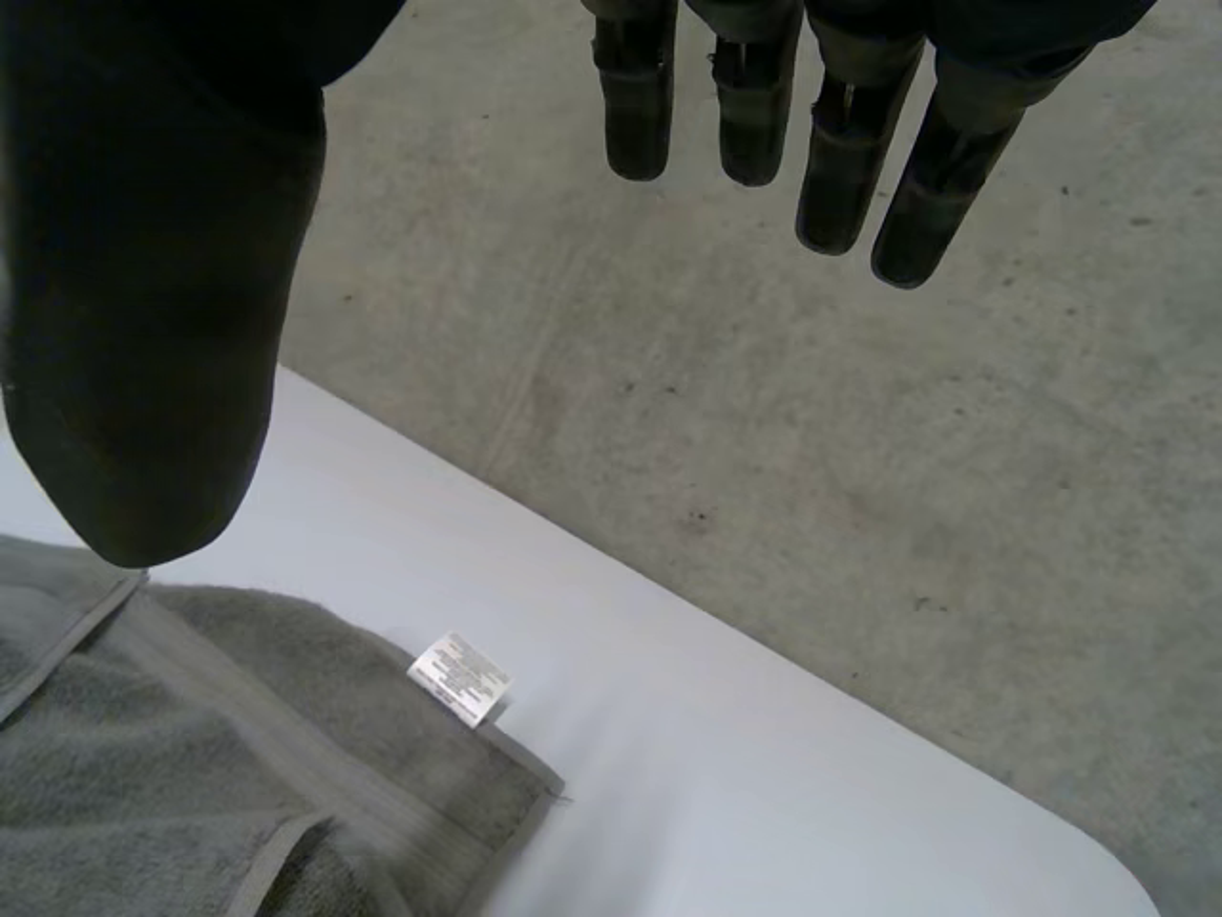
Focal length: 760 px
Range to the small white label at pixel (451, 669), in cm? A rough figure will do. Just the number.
39
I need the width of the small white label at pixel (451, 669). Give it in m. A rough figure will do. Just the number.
0.04
